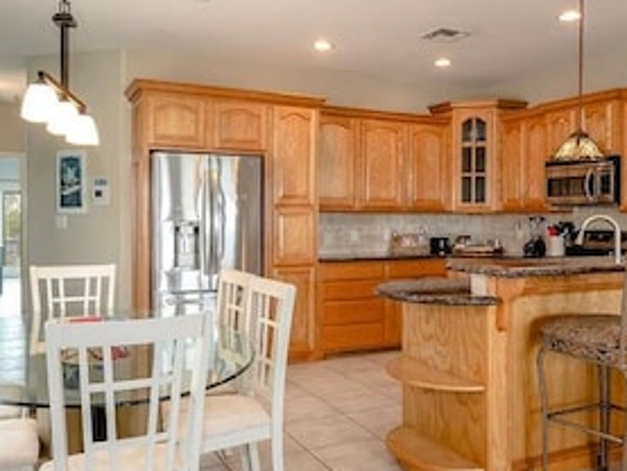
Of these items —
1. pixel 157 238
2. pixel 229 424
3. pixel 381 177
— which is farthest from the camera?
pixel 381 177

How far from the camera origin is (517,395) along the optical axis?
2.96 metres

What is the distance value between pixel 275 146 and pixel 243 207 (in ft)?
1.92

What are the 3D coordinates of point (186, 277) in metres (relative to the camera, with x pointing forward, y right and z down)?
(4.99, -0.94, 0.31)

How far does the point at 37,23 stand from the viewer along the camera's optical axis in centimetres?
491

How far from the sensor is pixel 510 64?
18.9 feet

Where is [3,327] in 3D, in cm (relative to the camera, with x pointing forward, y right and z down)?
(323, -147, 44)

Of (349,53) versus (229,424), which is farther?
(349,53)

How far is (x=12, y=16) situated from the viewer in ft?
15.6

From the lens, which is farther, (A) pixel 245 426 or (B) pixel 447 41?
(B) pixel 447 41

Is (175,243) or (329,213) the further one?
(329,213)

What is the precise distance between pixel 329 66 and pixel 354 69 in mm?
250

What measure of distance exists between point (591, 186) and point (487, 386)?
2829 millimetres

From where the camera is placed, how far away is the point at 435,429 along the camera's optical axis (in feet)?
10.8

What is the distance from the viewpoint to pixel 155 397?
1.86 metres

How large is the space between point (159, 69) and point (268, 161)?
122 centimetres

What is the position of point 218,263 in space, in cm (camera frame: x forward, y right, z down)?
(506, -71, 22)

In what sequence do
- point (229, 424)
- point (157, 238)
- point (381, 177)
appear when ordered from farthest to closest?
point (381, 177)
point (157, 238)
point (229, 424)

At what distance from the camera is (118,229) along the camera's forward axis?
5.42 meters

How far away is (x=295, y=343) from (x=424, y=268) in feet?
4.68

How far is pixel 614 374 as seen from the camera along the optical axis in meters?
3.22

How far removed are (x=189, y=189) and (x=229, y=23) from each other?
1.26 meters

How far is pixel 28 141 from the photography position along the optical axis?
5.78 meters
